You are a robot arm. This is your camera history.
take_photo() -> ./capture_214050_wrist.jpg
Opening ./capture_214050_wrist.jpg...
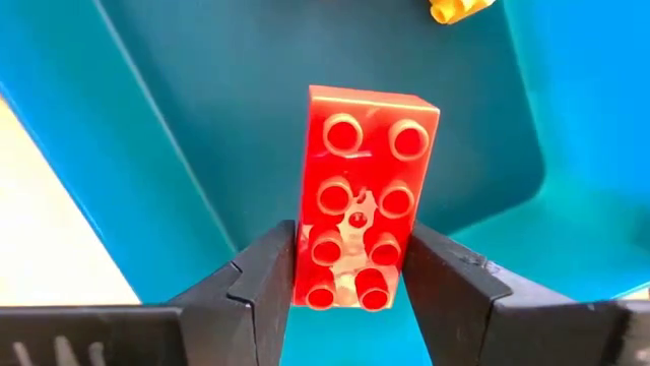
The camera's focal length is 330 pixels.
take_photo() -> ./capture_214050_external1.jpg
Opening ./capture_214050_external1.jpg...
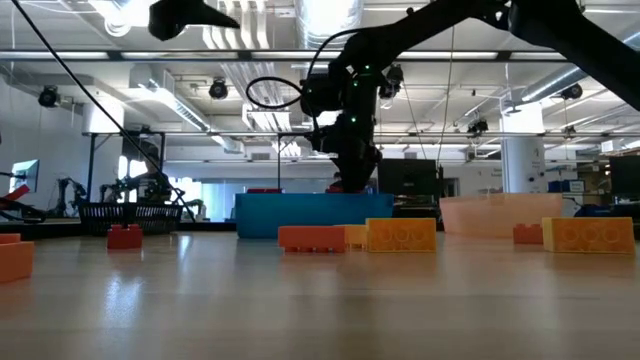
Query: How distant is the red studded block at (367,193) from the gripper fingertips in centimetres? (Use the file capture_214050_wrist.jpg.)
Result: 2.6 centimeters
